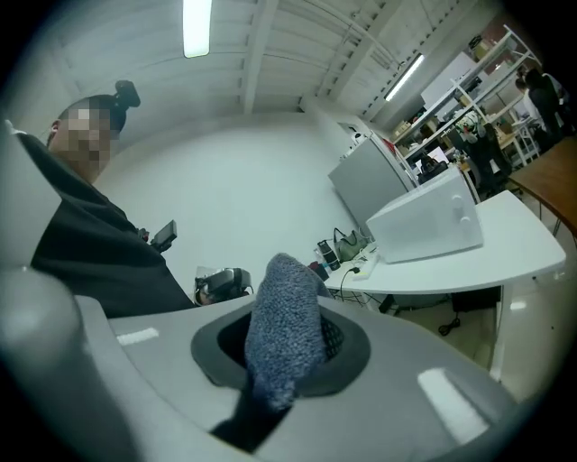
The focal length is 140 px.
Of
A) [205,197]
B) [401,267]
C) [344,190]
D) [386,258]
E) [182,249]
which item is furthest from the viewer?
[344,190]

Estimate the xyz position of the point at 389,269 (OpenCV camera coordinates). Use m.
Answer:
(0.489, 0.199, 0.551)

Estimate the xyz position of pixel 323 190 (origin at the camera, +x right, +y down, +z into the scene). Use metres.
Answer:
(0.351, -0.358, 1.270)

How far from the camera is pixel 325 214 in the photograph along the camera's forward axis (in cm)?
119.2

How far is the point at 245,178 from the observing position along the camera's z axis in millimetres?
1074

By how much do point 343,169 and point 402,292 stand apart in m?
1.001

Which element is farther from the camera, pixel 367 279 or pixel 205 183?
pixel 205 183

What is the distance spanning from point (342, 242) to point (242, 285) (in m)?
0.967

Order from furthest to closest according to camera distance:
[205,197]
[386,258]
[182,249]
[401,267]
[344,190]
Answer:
[344,190], [205,197], [182,249], [386,258], [401,267]

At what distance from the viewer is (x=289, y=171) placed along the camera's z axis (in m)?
1.223

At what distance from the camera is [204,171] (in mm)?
984

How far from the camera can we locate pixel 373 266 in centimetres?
65.0

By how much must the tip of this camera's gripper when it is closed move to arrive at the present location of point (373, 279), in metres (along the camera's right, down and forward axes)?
(0.422, 0.193, 0.460)

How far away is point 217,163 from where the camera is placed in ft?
3.413

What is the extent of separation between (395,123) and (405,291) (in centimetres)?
421.2

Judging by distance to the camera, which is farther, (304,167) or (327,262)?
(304,167)

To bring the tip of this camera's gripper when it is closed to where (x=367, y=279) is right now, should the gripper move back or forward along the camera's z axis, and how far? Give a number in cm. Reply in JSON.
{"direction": "forward", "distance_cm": 49.5}

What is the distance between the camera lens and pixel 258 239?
0.955 meters

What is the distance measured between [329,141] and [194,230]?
1.843m

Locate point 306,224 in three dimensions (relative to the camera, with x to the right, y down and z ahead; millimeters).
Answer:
(157, -30, 1105)

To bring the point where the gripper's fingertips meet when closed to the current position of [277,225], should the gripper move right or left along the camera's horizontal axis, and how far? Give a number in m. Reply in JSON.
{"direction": "left", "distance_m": 0.066}

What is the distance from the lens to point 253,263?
0.895 metres

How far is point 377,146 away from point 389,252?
0.748 metres

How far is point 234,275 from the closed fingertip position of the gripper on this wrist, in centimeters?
12.6

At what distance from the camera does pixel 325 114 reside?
1473 mm

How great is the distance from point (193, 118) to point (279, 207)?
4.880 feet

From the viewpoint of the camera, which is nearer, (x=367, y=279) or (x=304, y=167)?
(x=367, y=279)
